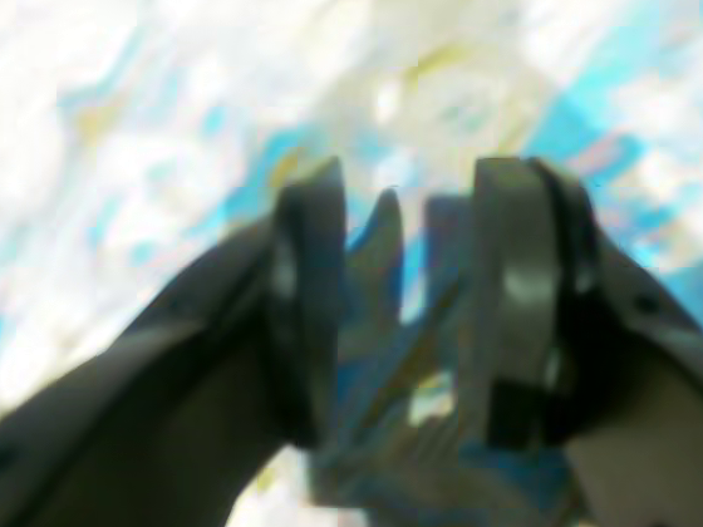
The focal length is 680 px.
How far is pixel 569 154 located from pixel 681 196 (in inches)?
1.12

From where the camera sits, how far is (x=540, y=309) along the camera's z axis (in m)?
0.08

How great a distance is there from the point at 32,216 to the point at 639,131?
0.539 ft

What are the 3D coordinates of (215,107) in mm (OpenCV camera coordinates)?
(-35, -41, 182)

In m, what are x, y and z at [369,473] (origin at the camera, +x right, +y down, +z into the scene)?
(0.006, 0.057, 0.188)

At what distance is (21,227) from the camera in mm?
202

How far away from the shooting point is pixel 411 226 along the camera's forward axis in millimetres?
173

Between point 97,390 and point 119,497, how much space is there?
1.1 centimetres

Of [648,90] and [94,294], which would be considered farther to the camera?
[94,294]

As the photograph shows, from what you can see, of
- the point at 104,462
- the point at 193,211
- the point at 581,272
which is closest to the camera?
the point at 104,462

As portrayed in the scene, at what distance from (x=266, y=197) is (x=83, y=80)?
0.193ft

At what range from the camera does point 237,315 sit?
86 millimetres

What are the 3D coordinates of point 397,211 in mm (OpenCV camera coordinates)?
(12, -13, 173)

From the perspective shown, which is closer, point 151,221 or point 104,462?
point 104,462

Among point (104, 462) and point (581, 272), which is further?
point (581, 272)

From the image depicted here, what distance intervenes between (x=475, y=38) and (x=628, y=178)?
0.165ft

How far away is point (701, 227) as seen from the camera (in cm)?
15.4

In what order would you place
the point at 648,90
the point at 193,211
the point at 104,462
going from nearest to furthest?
the point at 104,462 < the point at 648,90 < the point at 193,211

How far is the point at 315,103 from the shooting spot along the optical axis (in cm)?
17.4

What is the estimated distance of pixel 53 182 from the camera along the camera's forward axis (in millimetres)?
197

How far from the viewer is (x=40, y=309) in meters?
0.21

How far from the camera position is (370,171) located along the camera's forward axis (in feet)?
0.57

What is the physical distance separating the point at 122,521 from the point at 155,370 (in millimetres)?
15
